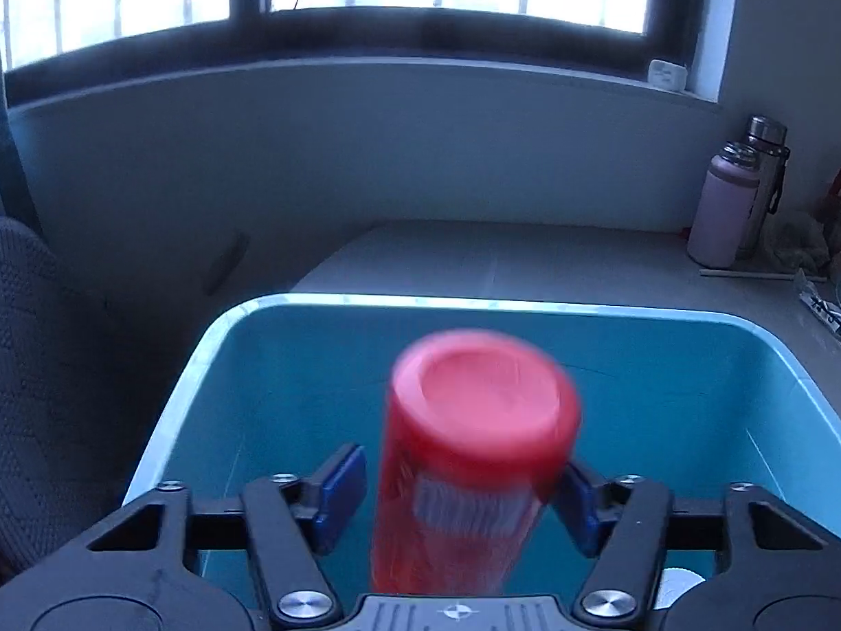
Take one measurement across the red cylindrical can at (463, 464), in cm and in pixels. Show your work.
True size ~ 4.1 cm
Opposite edges: (382, 456), (558, 475)
Size in pixels = sqrt((558 - 382)**2 + (475 - 456)**2) = 177 px
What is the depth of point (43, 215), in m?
0.658
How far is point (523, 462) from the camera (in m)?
0.104
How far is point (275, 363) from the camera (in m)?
0.260
